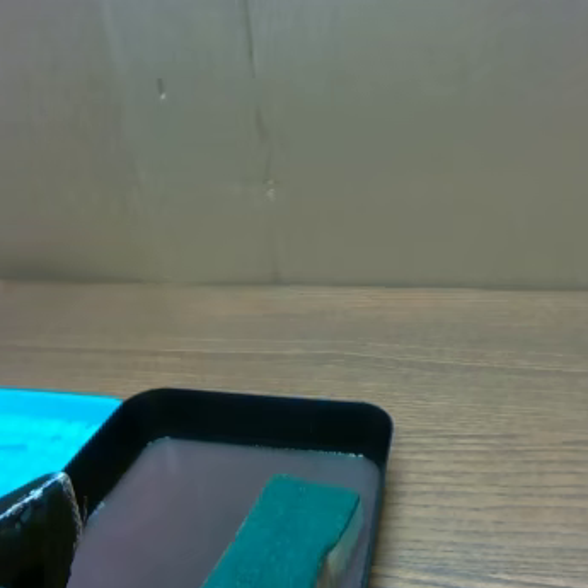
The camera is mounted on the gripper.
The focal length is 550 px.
> The gripper must shift which way to line up with the green sponge, left or right?
From what I can see, left.
> wrist camera vertical offset from the gripper's centerline to the green sponge
Roughly 0.155 m down.
> Compute the distance along the gripper's forward axis from the finger tips to the green sponge.
I'd say 0.116 m.
